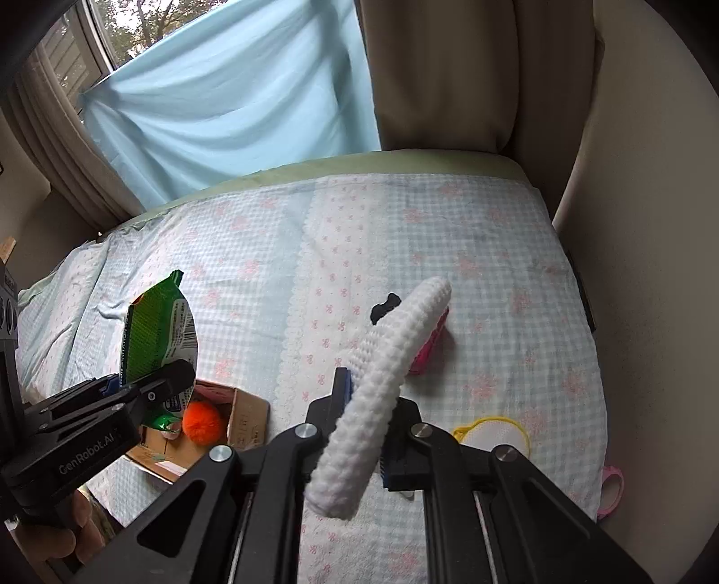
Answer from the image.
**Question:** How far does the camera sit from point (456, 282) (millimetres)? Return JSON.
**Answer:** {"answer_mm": 452}

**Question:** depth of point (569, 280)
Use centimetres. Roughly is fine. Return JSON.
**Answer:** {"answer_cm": 41}

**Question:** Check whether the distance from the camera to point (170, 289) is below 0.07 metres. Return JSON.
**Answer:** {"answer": false}

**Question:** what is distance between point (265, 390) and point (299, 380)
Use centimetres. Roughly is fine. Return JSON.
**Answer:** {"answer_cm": 6}

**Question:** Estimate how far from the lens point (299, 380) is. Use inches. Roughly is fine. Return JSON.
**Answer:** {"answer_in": 17}

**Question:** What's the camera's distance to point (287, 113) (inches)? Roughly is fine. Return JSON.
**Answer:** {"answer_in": 30}

